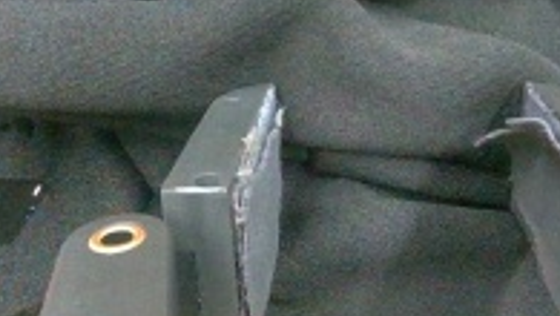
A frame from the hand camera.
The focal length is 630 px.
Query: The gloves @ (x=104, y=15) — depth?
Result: Maybe 0.095 metres.
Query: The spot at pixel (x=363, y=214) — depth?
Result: Approximately 0.106 metres.
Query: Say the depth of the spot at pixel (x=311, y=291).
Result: Roughly 0.110 metres from the viewpoint.
